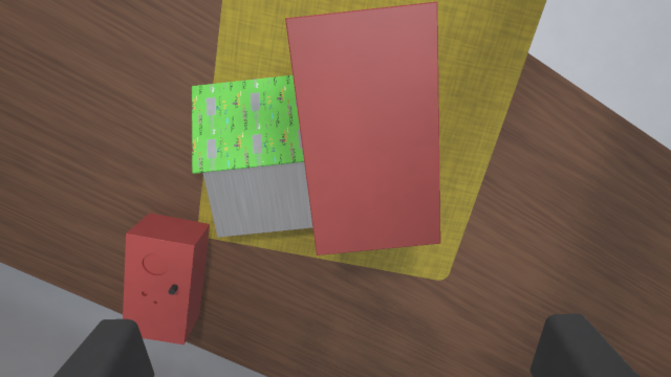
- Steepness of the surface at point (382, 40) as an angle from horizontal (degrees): 0
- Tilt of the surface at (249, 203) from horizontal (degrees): 0
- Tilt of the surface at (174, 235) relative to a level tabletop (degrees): 90
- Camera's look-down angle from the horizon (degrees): 71
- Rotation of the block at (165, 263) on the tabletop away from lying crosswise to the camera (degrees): 78
